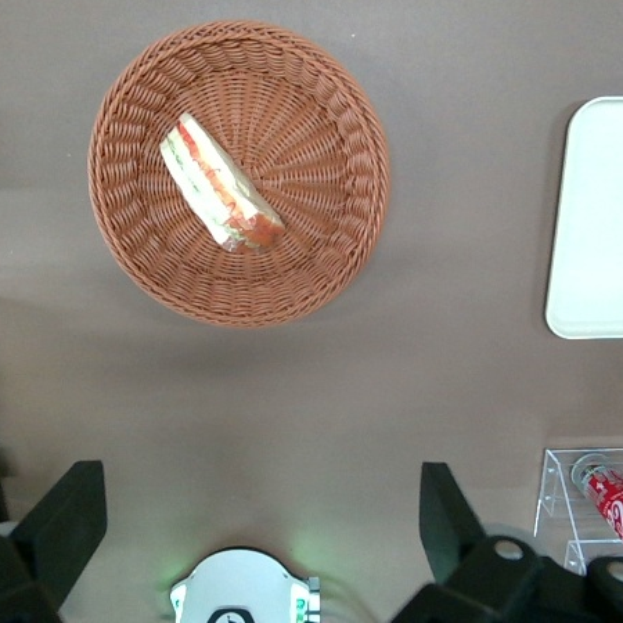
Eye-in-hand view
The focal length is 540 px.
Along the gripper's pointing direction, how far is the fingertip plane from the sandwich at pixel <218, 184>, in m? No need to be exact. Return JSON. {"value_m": 0.34}
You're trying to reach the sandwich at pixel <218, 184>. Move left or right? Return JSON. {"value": "left"}
